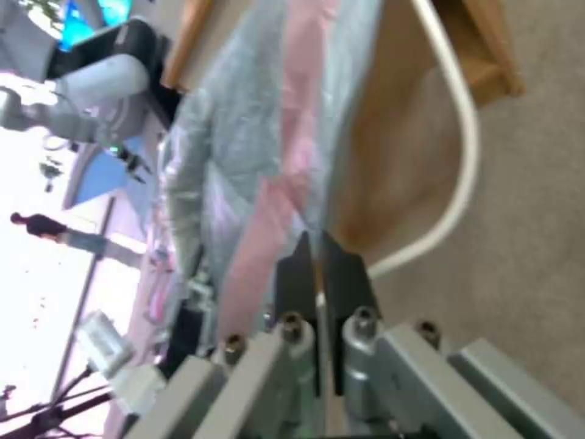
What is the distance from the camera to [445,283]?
496 millimetres

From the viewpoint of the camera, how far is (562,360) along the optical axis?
35.8 cm

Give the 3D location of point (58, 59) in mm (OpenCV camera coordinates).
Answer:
(-1070, -550, 1347)

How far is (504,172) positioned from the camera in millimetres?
467

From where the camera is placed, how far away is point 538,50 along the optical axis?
1.543 ft

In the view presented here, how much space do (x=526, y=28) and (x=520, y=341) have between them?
1.262 feet

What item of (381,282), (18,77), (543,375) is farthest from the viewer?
(18,77)

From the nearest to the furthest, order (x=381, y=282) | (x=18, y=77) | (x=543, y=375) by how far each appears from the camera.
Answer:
1. (x=543, y=375)
2. (x=381, y=282)
3. (x=18, y=77)

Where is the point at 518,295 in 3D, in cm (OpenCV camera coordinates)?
(31.4, 7.9, 40.9)

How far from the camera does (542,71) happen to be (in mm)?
459

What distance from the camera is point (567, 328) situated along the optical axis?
14.22 inches

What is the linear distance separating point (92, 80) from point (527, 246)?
1566mm

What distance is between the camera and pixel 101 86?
129.9 cm

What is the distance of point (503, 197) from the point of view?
458mm

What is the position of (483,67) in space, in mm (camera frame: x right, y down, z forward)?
(309, -185, 477)

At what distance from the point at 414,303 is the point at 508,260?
0.16 metres

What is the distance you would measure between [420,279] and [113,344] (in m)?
0.48

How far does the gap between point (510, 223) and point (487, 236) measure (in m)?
0.03

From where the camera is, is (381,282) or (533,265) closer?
(533,265)

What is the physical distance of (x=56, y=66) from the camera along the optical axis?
52.92 inches

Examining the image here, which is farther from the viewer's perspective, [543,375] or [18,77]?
[18,77]

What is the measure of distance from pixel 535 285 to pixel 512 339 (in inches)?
2.49

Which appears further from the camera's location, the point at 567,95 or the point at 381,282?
the point at 381,282
